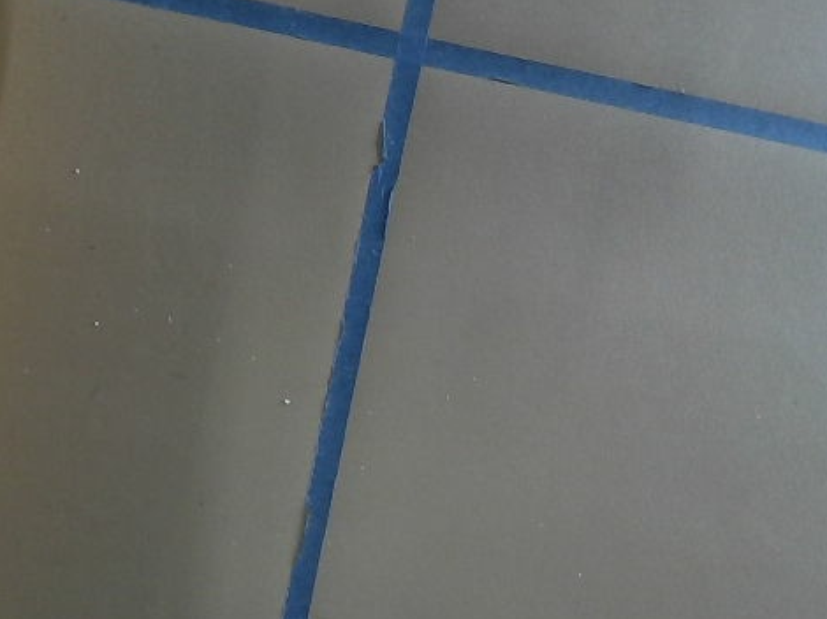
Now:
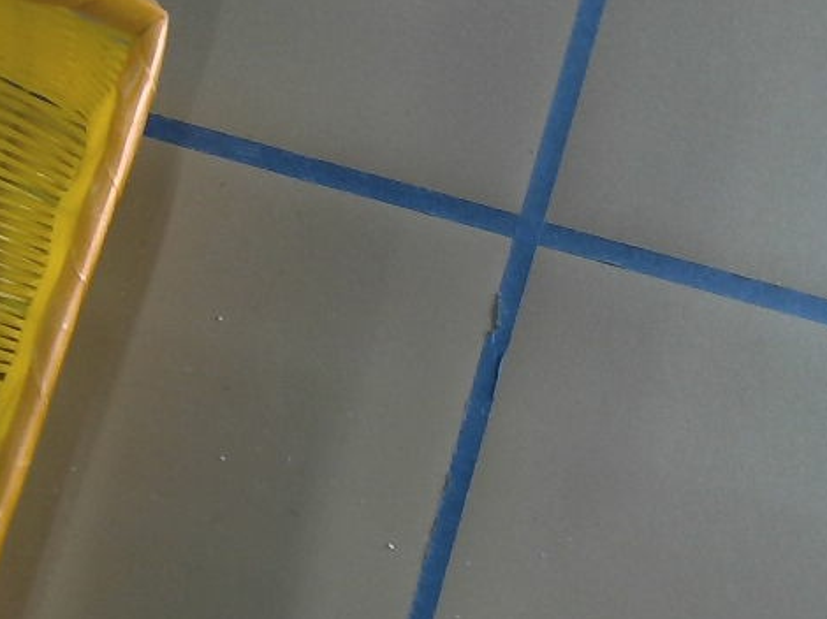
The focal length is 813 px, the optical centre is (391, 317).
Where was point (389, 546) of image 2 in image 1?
[286, 401]
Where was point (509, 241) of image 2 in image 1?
[390, 63]
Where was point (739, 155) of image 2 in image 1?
out of view
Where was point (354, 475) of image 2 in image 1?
[242, 331]
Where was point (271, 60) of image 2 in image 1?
out of view
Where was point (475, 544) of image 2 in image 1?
[377, 392]
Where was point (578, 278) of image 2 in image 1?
[467, 100]
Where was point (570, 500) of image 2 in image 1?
[474, 339]
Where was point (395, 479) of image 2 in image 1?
[286, 331]
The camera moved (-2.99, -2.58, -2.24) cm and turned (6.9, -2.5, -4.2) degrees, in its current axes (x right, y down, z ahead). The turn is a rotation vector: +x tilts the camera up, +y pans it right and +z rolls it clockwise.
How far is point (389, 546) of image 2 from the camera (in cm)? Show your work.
Same point in image 1: (286, 401)
Lens distortion: small
With the camera's turn undone = (286, 401) rotated by (-6.9, 2.5, 4.2) degrees = (311, 494)
Parallax in x = 311 - 389 = -78 px
Pixels from centre = 311 - 391 = -80 px
Depth = (focal length * move right - pixels from centre * move ahead) / parallax = (813 * (-2.99) - (-80) * (-2.24)) / (-78) = (-2430.87 - 179.2) / (-78) = -2610.07 / (-78) = 33.5 cm
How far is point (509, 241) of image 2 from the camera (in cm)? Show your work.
Same point in image 1: (390, 63)
Lens distortion: small
With the camera's turn undone = (390, 63) rotated by (-6.9, 2.5, 4.2) degrees = (440, 169)
Parallax in y = 169 - 241 = -72 px
Pixels from centre = 169 - 317 = -148 px
Depth = (focal length * move down - pixels from centre * move ahead) / parallax = (813 * (-2.58) - (-148) * (-2.24)) / (-72) = (-2097.54 - 331.52) / (-72) = -2429.06 / (-72) = 33.7 cm
